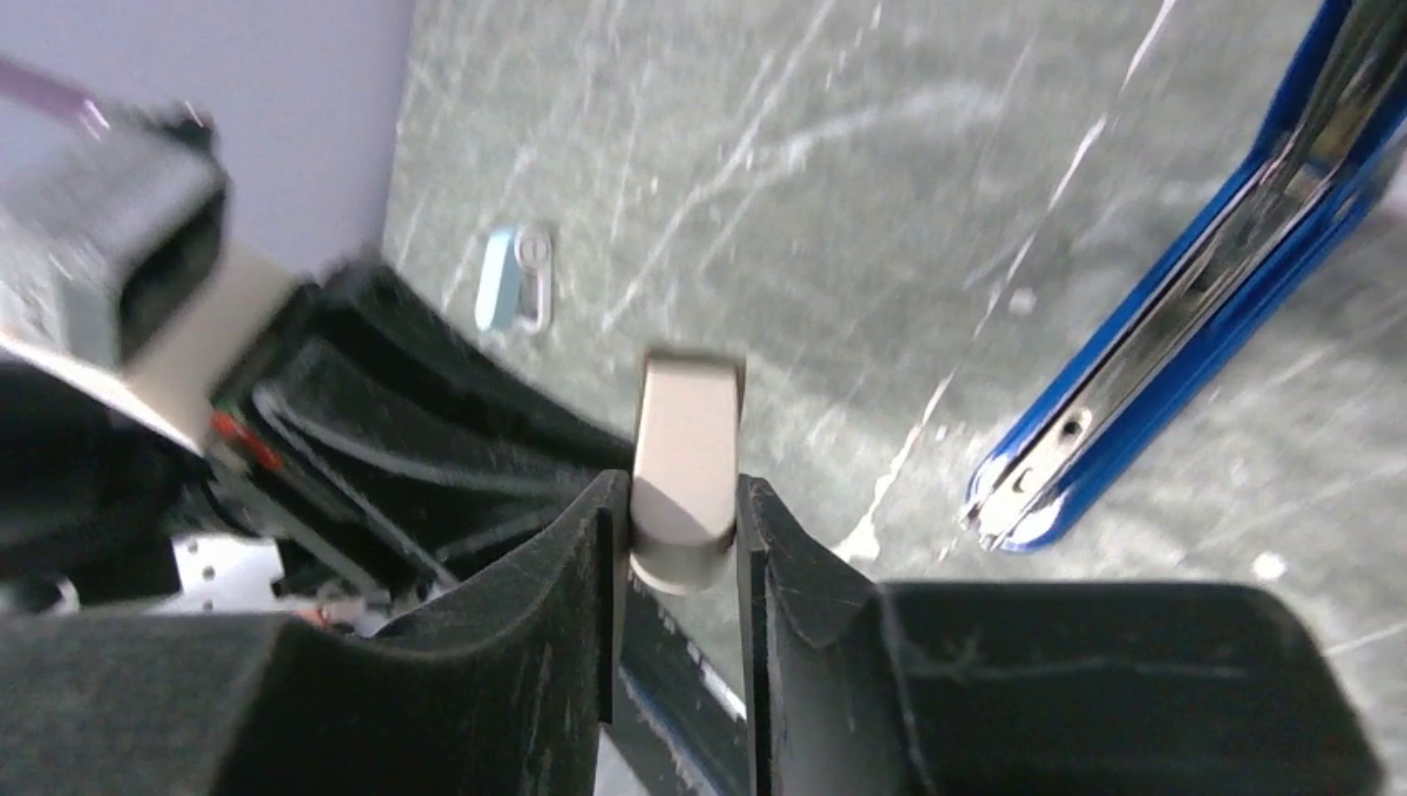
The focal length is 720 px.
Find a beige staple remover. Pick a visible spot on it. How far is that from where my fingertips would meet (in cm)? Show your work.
Where the fingertips would meet: at (688, 485), depth ≈ 14.9 cm
Beige staple remover: at (691, 390), depth ≈ 13.8 cm
Forward = object depth - fingertip depth = 13.8 - 14.9 = -1.1 cm
Right of the fingertips ≈ 0.1 cm
Down from the fingertips ≈ -1.9 cm
Distance = sqrt(forward^2 + right^2 + down^2) = sqrt((-1.1)^2 + 0.1^2 + (-1.9)^2) = 2.2 cm
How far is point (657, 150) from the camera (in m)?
0.380
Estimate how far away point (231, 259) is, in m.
0.193
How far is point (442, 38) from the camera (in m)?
0.520
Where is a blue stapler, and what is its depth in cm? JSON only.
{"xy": [1301, 191], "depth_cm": 17.8}
